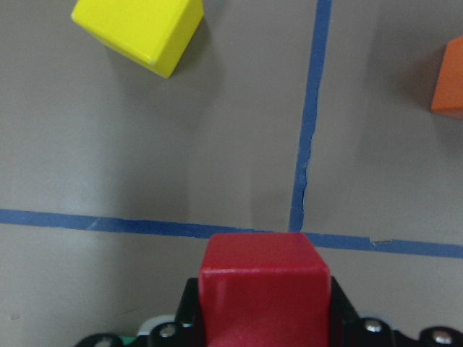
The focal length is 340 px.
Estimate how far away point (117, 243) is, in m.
0.232
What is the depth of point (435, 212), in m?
0.237
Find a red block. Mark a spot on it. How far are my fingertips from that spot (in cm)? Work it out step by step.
Where the fingertips would meet: at (259, 295), depth ≈ 16.0 cm
Red block: at (265, 282), depth ≈ 13.2 cm
Ahead = object depth - fingertip depth = 13.2 - 16.0 = -2.8 cm
Right of the fingertips ≈ 0.0 cm
Down from the fingertips ≈ -1.5 cm
Total distance = sqrt(ahead^2 + right^2 + down^2) = sqrt((-2.8)^2 + 0.0^2 + (-1.5)^2) = 3.2 cm
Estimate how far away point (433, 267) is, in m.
0.242
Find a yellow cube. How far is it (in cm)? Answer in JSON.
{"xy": [152, 32], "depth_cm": 16.7}
